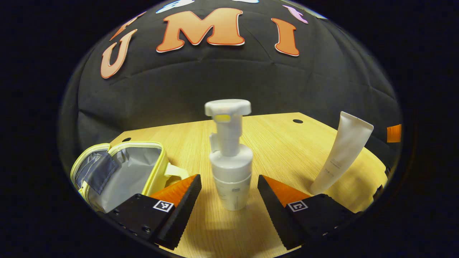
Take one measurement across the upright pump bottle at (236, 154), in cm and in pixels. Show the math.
True size ≈ 4.3 cm
Edge pixels: (210, 156), (252, 153)
Size in pixels = √((252 − 210)² + (156 − 153)²) = 42 px
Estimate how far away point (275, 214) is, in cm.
7.0
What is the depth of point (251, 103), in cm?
53.4
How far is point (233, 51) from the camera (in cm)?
36.1
